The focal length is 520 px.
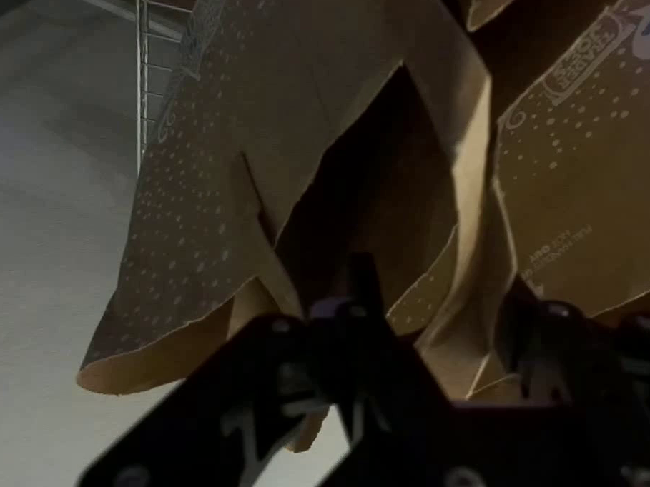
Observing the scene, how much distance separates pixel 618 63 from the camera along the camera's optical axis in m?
0.302

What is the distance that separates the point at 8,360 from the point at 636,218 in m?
0.597

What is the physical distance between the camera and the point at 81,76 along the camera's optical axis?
1062mm

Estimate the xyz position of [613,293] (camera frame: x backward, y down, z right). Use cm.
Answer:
(-24.3, 2.3, 13.5)

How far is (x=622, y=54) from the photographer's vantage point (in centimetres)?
30.2

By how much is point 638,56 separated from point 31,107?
3.064 ft

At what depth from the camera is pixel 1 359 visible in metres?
0.566

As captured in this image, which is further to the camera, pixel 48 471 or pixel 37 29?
pixel 37 29

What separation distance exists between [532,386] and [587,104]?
0.792 feet

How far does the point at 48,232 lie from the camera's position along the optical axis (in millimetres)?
724

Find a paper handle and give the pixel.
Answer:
(475, 269)

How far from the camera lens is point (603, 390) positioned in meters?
0.090

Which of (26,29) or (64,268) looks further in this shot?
(26,29)

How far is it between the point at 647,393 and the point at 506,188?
232mm

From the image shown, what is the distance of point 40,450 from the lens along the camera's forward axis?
0.514 metres

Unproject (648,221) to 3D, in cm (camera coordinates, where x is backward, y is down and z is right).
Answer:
(-24.8, -1.1, 15.5)

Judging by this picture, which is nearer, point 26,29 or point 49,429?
point 49,429

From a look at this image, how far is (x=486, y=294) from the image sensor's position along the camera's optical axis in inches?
5.50
